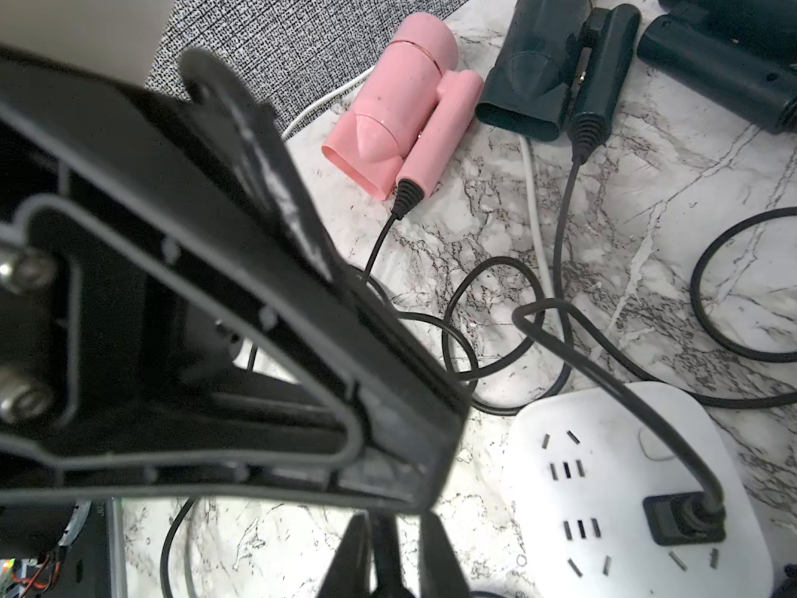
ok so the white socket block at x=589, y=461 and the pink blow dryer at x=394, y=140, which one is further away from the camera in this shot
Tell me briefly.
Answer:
The pink blow dryer.
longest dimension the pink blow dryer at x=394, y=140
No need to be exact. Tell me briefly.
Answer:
Approximately 6 inches.
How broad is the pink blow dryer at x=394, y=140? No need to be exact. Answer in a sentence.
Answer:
I'd say 4 inches.
